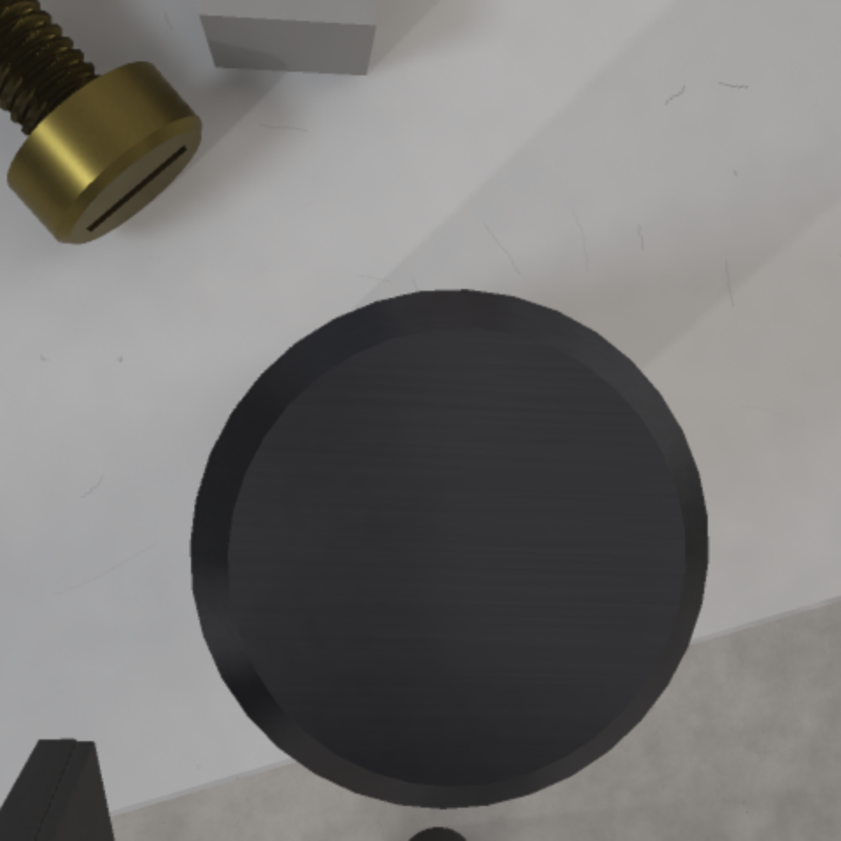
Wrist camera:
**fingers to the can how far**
around 1.6 inches

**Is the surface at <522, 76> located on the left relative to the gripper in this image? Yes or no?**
no

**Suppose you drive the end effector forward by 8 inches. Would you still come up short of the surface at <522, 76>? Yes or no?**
no

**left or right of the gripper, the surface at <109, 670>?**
left

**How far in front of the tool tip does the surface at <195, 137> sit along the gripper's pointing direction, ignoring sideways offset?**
around 4.7 inches

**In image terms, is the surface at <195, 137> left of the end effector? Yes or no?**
yes

